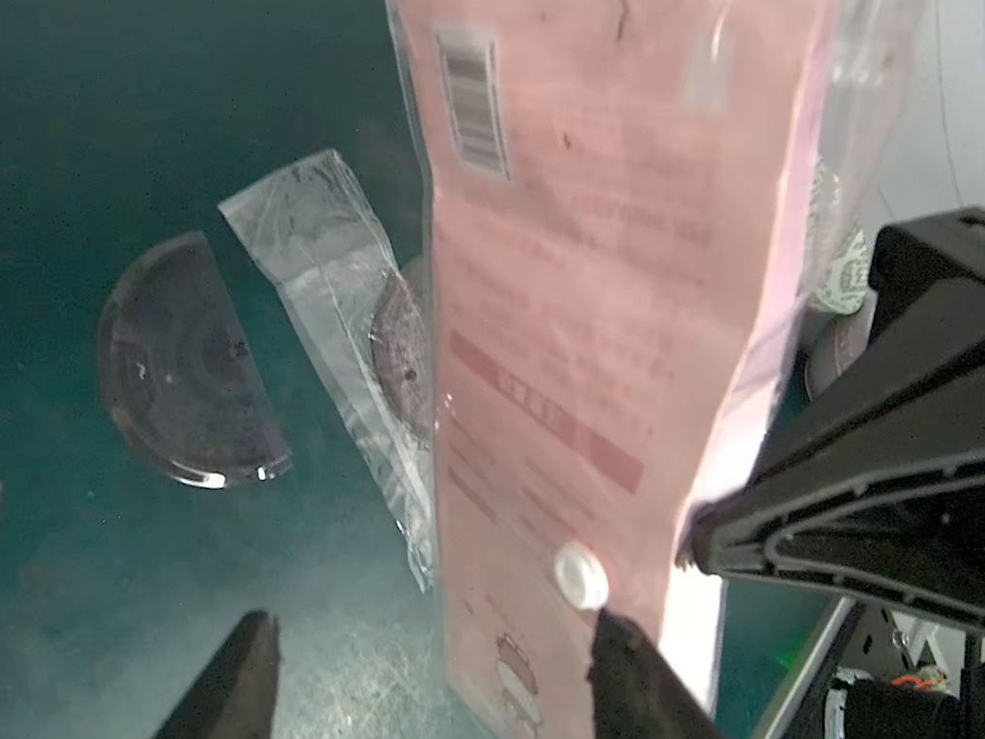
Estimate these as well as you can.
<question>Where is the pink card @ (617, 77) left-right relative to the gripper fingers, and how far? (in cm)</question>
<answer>Right 2.6 cm.</answer>
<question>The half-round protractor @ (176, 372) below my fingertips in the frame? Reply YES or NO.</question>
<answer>NO.</answer>
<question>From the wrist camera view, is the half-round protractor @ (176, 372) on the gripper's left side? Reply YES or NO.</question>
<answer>YES.</answer>
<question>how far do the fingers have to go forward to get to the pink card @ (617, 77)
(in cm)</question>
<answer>3.5 cm.</answer>
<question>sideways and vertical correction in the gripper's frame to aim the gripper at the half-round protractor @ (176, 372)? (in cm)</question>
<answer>Left 10.1 cm; down 4.8 cm.</answer>
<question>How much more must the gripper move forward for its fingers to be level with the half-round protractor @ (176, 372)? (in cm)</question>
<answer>14.6 cm.</answer>
